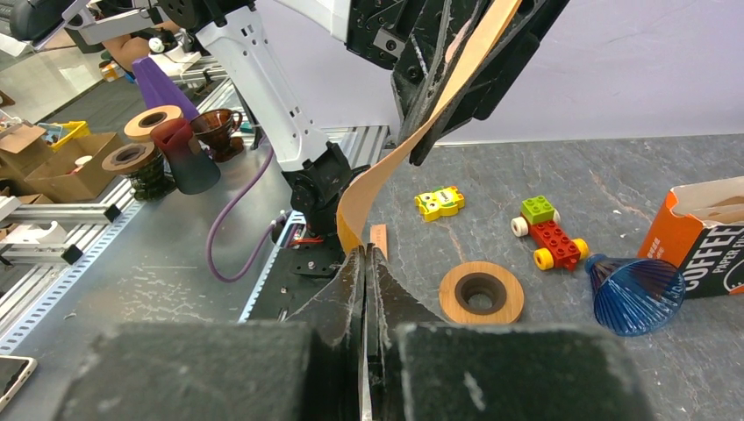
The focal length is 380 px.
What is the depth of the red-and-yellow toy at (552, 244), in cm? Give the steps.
Physical size ≈ 10.3 cm
Edge pixels: (521, 210), (574, 268)
Size in the image = sqrt((574 - 521)^2 + (268 - 210)^2) = 79 px
Distance = focal length * physical size / size in the image = 380 * 10.3 / 79 = 49.5 cm
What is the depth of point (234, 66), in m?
0.43
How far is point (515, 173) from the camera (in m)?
0.64
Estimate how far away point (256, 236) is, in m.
0.64
